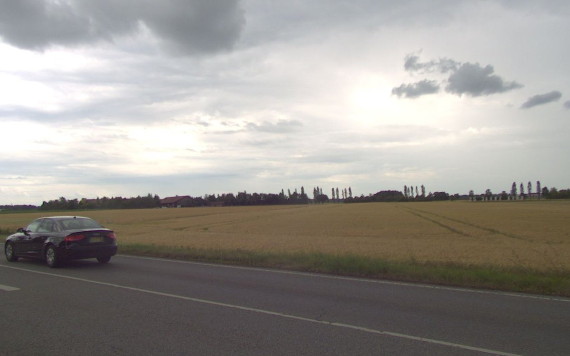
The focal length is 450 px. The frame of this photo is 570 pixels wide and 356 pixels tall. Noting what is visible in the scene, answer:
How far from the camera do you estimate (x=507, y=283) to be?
29.2 feet

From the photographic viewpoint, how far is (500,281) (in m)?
9.06

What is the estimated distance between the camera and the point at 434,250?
16.2 meters

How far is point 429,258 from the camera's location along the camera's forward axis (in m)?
14.2

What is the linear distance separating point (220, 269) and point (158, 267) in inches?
73.8

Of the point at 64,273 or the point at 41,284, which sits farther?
the point at 64,273

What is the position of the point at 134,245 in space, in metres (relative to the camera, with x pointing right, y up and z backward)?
(-3.91, -1.69, -11.20)

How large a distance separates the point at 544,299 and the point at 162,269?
28.2 ft

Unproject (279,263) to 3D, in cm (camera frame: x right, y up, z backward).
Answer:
(-16, -228, -1221)

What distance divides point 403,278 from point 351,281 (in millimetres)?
1136

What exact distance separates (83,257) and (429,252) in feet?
36.2

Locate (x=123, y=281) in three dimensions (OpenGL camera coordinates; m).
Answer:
(-3.62, -2.24, -9.64)

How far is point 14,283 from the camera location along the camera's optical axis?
916 cm

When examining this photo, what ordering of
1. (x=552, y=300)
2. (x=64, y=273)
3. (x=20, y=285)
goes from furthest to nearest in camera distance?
(x=64, y=273) → (x=20, y=285) → (x=552, y=300)

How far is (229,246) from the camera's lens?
784 inches

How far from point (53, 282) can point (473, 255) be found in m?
12.2

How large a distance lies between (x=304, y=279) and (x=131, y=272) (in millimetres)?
4548

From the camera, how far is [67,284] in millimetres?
9190

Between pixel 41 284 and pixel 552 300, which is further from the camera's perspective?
pixel 41 284

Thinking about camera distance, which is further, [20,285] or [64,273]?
[64,273]

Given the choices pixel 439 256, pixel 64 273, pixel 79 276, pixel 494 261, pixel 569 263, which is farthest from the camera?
pixel 439 256

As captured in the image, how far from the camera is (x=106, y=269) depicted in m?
11.9

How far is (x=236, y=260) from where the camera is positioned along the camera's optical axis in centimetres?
1301
